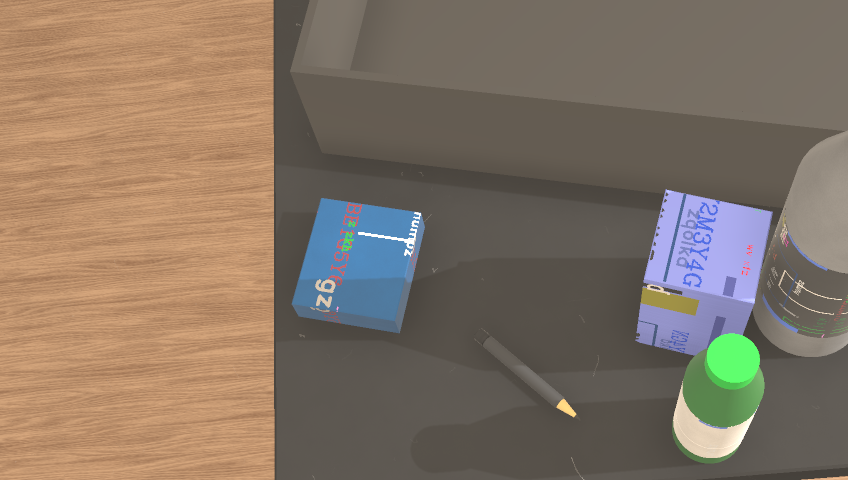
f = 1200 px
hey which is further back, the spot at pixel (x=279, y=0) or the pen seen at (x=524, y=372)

spot at pixel (x=279, y=0)

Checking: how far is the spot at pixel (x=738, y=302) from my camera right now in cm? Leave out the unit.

74.8

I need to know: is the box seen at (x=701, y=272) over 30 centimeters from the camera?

yes

